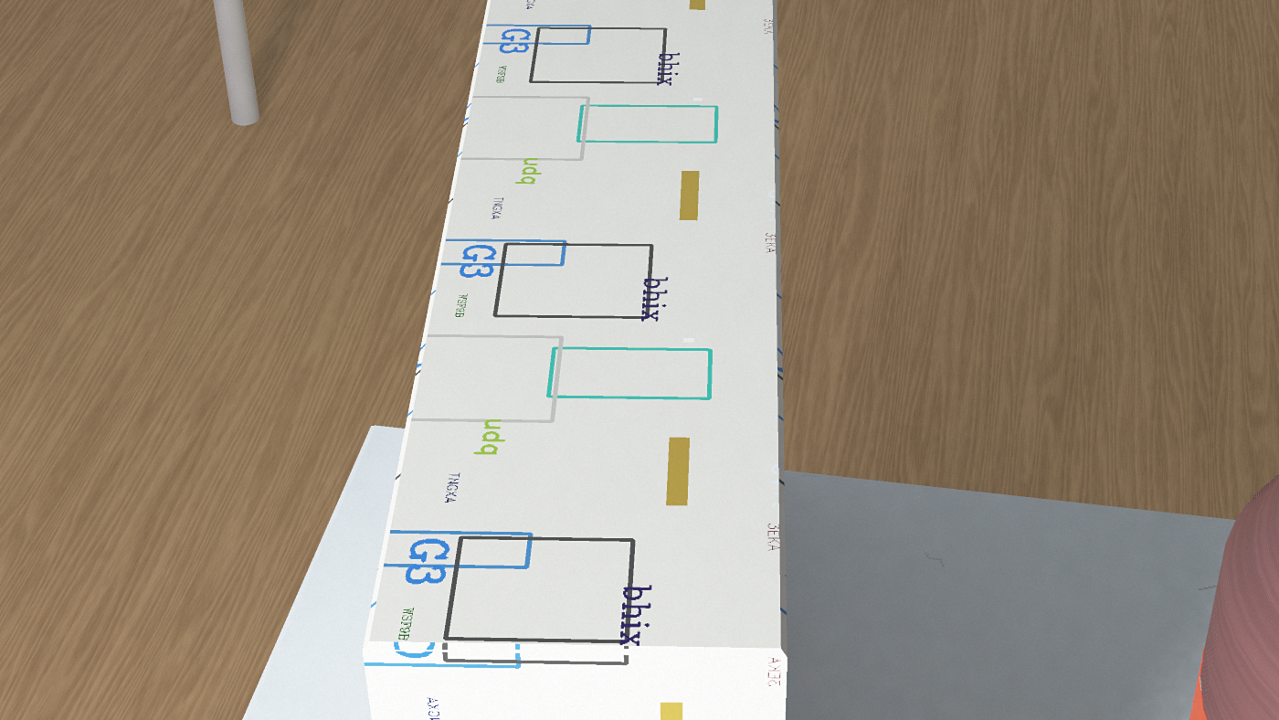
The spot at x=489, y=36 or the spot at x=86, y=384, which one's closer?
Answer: the spot at x=489, y=36
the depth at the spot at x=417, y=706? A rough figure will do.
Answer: approx. 282 millimetres
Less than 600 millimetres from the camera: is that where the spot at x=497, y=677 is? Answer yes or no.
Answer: yes
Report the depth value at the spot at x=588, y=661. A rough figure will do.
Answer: approx. 275 millimetres
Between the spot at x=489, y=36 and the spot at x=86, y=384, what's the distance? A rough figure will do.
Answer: approx. 1575 millimetres
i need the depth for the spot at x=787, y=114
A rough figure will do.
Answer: approx. 2222 millimetres
